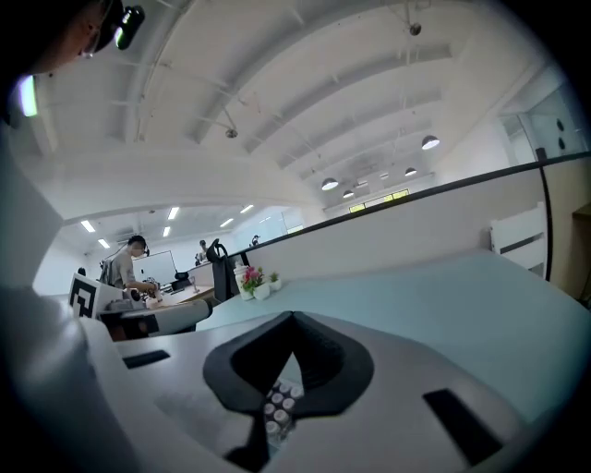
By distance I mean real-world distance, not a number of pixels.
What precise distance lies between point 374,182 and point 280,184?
387.4 centimetres

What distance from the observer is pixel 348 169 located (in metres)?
5.265

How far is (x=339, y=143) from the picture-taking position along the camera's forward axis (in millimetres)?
3785

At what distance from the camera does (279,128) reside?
2.710 metres

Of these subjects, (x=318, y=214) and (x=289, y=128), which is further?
(x=318, y=214)

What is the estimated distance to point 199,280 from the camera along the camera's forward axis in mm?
1559

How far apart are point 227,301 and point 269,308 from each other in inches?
12.98

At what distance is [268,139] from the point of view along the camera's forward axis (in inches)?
119.49

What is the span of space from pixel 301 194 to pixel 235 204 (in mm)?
2867

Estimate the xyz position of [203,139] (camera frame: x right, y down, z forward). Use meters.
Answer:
(-1.839, -2.023, 2.103)

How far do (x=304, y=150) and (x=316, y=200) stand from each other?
7.709 feet

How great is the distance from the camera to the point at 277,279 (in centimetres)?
68.3

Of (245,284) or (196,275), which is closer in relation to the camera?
(245,284)

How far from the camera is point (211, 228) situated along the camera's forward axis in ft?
17.098

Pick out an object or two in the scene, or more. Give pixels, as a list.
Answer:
- keys (278, 406)

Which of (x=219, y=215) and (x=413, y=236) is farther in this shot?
(x=219, y=215)

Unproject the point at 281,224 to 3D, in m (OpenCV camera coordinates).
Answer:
(-0.544, -0.570, 5.103)

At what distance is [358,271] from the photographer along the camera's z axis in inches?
22.42
